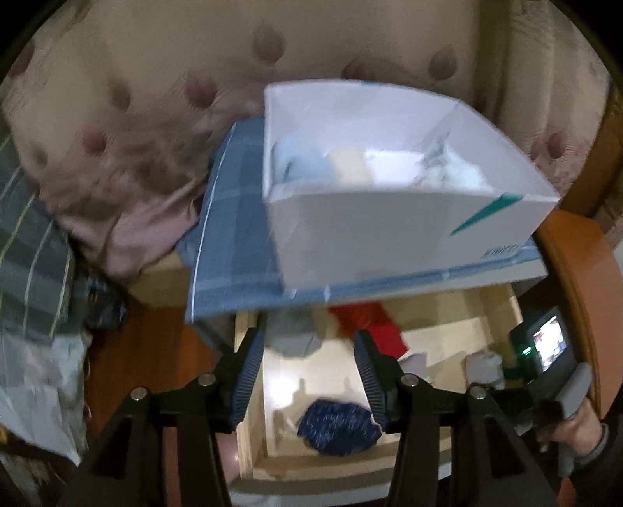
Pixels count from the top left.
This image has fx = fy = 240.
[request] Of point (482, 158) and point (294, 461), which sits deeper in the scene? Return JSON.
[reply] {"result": "point (482, 158)"}
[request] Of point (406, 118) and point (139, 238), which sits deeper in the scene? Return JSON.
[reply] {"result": "point (139, 238)"}
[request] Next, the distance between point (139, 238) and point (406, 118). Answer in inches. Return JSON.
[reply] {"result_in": 24.0}
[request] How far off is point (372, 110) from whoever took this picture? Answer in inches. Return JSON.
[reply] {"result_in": 10.6}
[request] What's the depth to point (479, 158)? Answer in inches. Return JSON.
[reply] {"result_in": 9.7}
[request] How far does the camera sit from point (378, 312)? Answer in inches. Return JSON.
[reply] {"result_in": 11.8}
